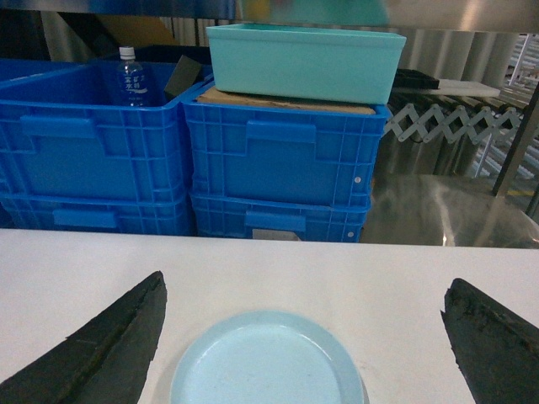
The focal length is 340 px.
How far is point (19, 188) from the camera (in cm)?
55.3
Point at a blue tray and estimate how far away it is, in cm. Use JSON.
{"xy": [268, 363], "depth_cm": 36.6}
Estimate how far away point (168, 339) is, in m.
0.39
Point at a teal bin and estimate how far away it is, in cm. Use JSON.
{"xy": [303, 58], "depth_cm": 53.6}
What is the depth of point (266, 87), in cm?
56.9
